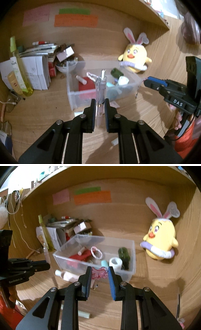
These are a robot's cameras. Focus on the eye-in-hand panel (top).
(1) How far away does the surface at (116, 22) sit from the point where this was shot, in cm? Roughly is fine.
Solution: 34 centimeters
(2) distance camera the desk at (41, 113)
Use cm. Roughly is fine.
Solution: 17 centimeters
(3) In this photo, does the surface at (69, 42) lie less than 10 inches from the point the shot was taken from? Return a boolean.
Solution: false
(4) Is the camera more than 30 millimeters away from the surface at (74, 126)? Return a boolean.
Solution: true
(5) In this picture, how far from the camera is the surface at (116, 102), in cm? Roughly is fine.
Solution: 26 centimeters
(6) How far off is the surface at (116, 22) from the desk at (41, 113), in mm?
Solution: 530 millimeters
